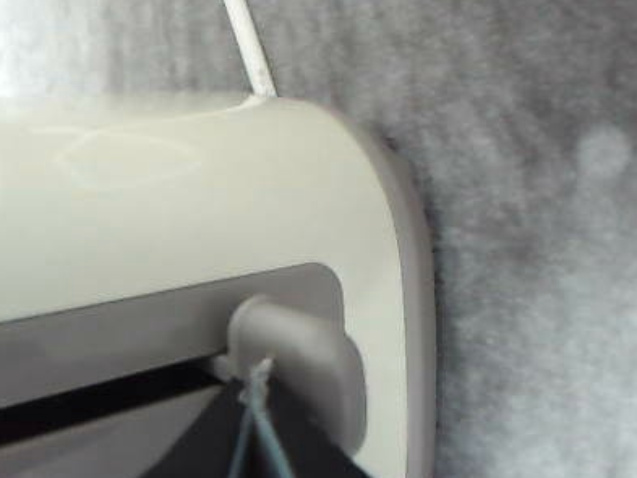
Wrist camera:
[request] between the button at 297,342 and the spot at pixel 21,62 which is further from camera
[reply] It would be the spot at pixel 21,62.
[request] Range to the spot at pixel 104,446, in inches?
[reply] Around 5.3 inches.
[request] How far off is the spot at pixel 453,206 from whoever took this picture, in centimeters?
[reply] Roughly 17.6 centimeters.
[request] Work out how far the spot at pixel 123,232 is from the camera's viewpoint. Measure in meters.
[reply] That's 0.134 meters.
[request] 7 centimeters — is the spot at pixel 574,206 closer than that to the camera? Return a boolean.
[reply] False
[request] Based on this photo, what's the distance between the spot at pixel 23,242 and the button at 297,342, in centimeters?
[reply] Estimated: 5.2 centimeters.
